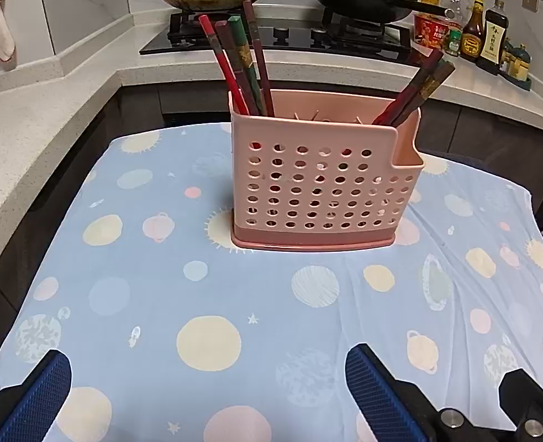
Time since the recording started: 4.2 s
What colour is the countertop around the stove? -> Off-white
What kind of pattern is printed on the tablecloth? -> Planets, dots and stars
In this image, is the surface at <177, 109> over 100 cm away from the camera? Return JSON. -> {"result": false}
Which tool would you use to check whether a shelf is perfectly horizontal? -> A spirit level
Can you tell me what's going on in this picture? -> A pink basket holding chopstick-like sticks stands on a table with a light blue patterned cloth, in front of a kitchen counter with a stove and bottles.
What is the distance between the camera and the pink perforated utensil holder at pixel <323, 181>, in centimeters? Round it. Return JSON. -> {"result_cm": 30}
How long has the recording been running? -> 4.2 seconds
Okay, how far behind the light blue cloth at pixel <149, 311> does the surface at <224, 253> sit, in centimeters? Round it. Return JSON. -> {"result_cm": 6}
